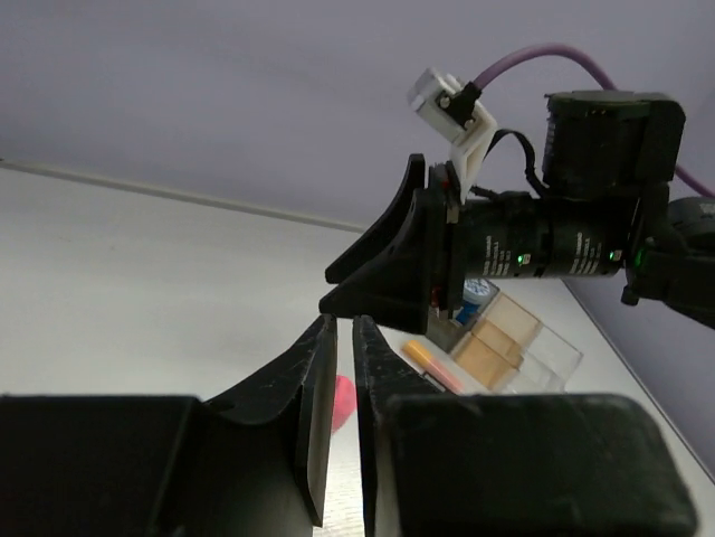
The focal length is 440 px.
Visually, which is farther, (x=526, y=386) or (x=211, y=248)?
(x=526, y=386)

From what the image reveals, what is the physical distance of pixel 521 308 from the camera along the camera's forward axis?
2.468ft

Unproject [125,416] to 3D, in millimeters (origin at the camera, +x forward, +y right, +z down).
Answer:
(33, -18, 11)

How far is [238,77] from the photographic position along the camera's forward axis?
2.116ft

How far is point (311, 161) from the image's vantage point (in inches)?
30.26

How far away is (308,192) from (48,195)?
0.402 m

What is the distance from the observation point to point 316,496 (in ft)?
0.347

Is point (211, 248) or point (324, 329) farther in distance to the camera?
point (211, 248)

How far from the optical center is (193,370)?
1.637 ft

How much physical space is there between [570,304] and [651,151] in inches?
30.94

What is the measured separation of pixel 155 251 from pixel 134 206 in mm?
104

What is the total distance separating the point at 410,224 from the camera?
0.271 m

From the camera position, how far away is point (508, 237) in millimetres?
277

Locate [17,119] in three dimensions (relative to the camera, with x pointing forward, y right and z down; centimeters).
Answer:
(62.2, -49.4, -22.4)

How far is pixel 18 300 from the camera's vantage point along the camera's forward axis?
0.478m

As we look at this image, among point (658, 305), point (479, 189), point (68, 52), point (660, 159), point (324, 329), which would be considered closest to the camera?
point (324, 329)

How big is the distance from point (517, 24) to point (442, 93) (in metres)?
0.558

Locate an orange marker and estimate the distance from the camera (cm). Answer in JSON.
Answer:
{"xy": [427, 363], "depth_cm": 63.5}
